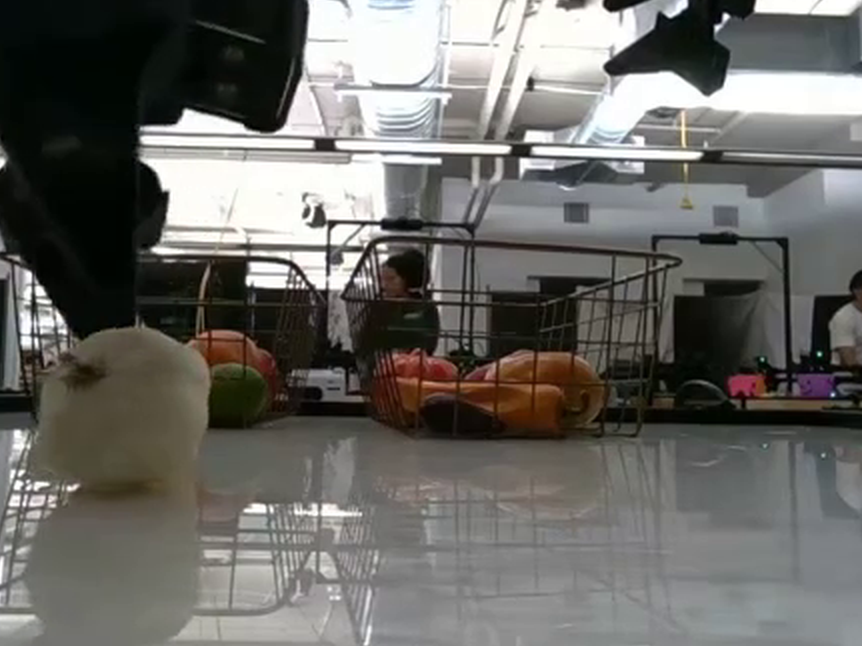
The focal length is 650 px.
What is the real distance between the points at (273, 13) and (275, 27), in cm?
0.6
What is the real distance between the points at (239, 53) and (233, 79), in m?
0.014
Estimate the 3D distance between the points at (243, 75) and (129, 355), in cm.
10.9
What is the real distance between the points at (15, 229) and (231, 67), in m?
0.094
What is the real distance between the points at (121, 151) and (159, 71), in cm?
2.8
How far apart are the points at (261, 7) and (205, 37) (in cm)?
2.2
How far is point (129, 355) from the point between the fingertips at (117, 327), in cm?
2.8
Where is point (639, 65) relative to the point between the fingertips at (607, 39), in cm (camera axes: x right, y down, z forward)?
2.9, 1.0, 2.0
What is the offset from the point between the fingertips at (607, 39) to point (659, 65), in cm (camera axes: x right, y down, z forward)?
4.4, 1.0, 2.1
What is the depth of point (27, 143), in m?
0.160
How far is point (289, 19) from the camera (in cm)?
23.2
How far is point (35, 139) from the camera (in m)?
0.161
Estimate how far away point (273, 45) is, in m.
0.225
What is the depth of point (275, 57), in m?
0.233
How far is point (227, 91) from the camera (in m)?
0.248
